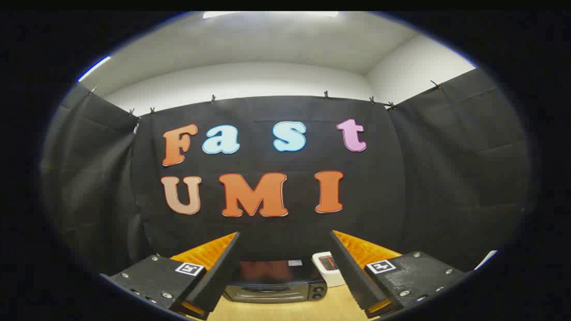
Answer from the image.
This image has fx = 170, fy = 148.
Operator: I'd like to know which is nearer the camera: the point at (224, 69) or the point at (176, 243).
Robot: point at (176, 243)
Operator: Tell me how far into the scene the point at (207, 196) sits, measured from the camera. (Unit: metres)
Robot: 0.887
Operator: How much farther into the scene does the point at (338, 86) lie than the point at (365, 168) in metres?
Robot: 0.838
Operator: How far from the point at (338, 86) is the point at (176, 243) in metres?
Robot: 2.353
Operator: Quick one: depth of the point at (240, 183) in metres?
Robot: 0.910
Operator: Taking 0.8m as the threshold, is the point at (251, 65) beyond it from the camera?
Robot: Yes
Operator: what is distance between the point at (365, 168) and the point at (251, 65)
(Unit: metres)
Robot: 1.835
